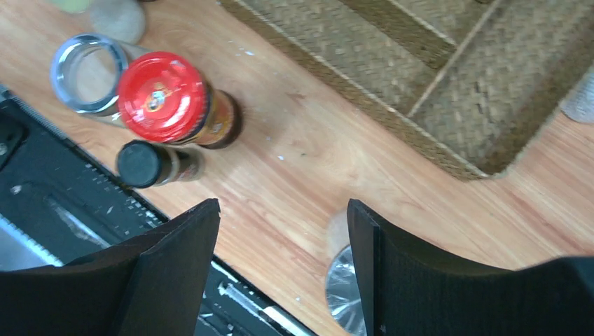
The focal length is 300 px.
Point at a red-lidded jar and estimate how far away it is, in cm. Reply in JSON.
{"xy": [178, 112], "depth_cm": 21.3}
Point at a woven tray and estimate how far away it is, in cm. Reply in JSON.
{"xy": [459, 69], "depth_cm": 32.6}
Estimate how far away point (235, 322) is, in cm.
35.1
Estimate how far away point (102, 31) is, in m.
0.313
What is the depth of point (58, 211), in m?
0.364
